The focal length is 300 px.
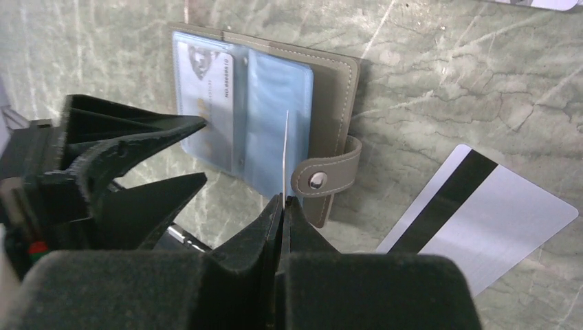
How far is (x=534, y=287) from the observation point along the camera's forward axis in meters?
0.14

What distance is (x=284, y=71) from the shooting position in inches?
6.55

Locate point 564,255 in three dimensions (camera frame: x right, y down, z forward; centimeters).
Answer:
(11.8, 4.1, 13.0)

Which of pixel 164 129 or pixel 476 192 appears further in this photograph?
pixel 164 129

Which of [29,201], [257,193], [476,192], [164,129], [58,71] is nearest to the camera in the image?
[29,201]

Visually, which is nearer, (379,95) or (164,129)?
(379,95)

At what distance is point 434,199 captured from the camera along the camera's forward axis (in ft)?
0.51

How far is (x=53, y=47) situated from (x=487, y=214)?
0.47 m

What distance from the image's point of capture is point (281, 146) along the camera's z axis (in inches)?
7.27

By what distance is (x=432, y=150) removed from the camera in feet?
0.48

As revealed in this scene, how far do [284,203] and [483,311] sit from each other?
127mm

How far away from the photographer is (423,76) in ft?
0.46

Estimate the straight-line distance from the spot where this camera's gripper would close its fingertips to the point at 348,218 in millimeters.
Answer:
59

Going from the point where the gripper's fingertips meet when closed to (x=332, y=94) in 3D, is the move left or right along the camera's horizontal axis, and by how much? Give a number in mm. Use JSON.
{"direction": "right", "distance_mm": 25}

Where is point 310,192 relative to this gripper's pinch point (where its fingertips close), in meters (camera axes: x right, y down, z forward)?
(0.012, -0.005, -0.002)

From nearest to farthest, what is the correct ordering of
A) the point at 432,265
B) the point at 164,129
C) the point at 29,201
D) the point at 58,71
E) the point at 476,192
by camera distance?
the point at 432,265 → the point at 29,201 → the point at 476,192 → the point at 164,129 → the point at 58,71

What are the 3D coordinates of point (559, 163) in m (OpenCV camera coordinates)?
(0.108, 0.000, 0.121)

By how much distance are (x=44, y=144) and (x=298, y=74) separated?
12.8cm

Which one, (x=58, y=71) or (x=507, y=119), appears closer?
(x=507, y=119)

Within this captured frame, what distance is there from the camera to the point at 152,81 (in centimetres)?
26.3

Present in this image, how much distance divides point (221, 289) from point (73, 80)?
42.0 cm

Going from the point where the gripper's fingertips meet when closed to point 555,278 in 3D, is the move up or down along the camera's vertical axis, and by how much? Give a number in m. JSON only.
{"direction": "down", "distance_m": 0.034}

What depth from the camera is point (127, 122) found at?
18.0cm

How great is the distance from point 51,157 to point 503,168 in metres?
0.20

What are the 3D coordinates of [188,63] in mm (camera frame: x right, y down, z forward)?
(-76, -70, 207)

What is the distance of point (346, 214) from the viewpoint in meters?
0.19

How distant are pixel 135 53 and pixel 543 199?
0.31m
